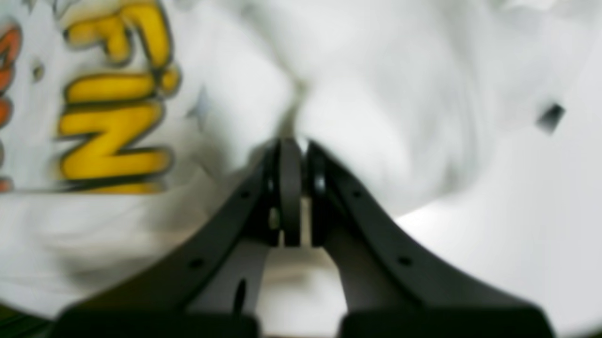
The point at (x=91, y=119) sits 0.128 m from the camera.
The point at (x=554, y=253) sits 0.126 m from the camera.
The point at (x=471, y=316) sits 0.041 m from the camera.
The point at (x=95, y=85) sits 0.128 m from the camera.
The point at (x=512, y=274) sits 0.128 m from the camera.
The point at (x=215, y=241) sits 0.065 m from the camera.
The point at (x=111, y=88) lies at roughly 0.128 m from the camera.
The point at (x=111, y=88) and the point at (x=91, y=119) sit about 0.019 m from each other.
